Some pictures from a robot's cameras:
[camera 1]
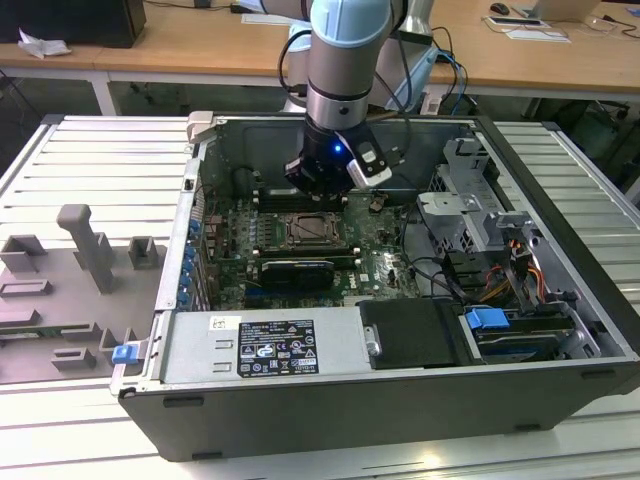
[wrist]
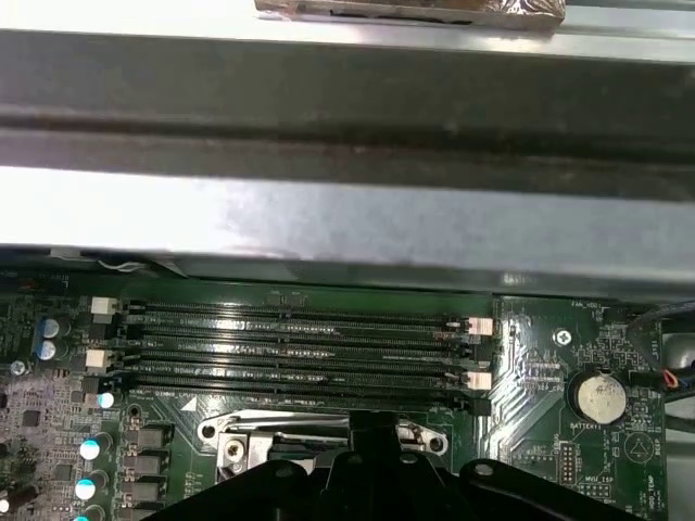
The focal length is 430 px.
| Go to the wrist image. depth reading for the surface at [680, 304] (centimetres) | 18.0 |
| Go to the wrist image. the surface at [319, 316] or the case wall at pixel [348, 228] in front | case wall at pixel [348, 228] |
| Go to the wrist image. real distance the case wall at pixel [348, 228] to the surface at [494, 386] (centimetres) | 16.5 |
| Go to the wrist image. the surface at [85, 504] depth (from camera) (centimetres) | 17.3 |
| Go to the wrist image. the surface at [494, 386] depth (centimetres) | 18.0 |
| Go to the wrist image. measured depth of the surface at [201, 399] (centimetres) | 17.9 |
